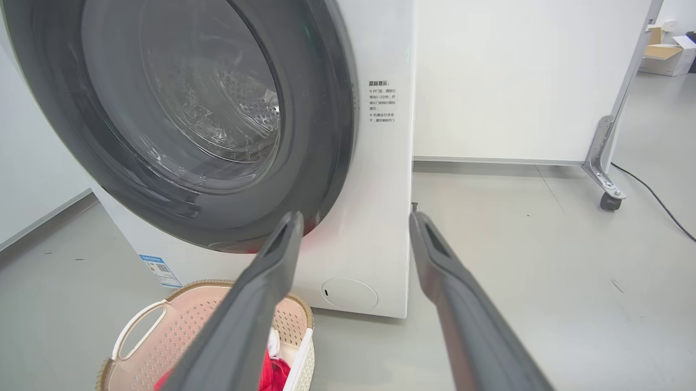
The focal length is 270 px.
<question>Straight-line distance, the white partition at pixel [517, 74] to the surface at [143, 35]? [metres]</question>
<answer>Roughly 0.882 m</answer>
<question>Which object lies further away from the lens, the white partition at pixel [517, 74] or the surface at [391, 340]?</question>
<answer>The white partition at pixel [517, 74]</answer>
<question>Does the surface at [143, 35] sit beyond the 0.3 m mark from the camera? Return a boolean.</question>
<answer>True</answer>
